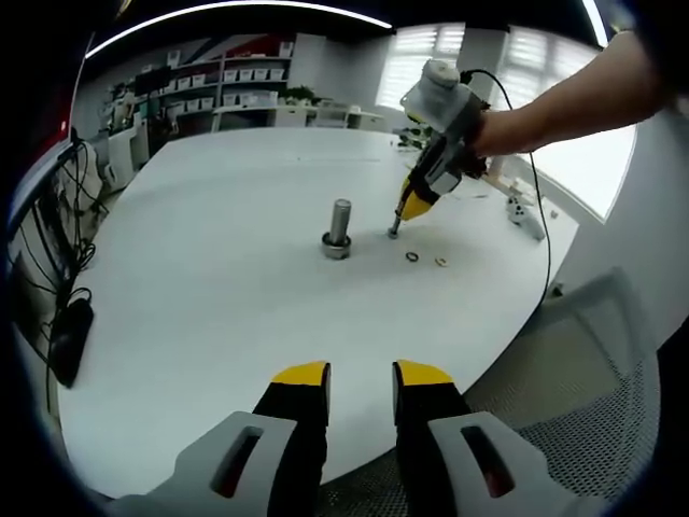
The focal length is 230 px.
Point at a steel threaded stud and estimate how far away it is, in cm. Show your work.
Pixel: (340, 224)
Opposite edges: (335, 259), (337, 199)
Span in pixels = sqrt((337 - 335)^2 + (259 - 199)^2) = 60 px
Physical span: about 6.9 cm
Depth = focal length * physical span / span in pixels = 230 * 6.9 / 60 = 26.4 cm
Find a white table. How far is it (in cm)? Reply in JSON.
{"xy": [215, 248], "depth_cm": 24.6}
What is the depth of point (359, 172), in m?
0.535
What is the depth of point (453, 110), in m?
0.176
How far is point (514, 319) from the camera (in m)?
0.249
